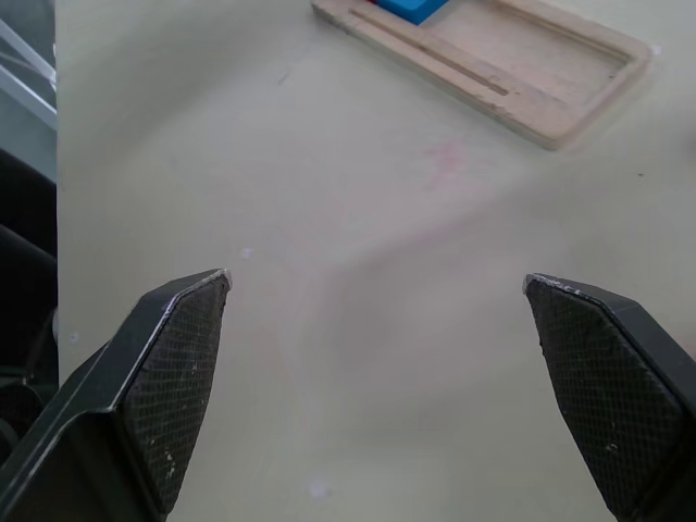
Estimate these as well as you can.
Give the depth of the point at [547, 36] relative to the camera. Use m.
0.191 metres
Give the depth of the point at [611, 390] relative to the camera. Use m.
0.069 metres
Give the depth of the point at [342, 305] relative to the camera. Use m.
0.164 metres
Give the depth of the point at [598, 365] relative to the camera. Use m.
0.072 metres
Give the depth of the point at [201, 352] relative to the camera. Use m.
0.081 metres
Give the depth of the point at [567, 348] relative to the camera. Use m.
0.082 metres
